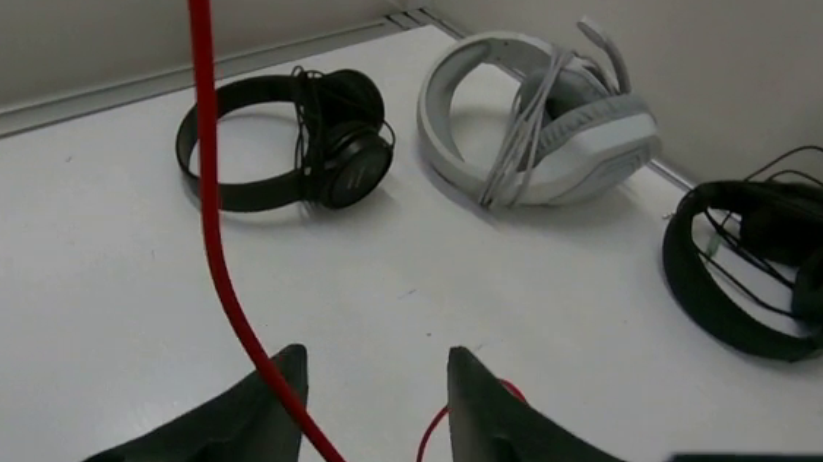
The grey headset at (581, 133) is roughly 17.8 centimeters across.
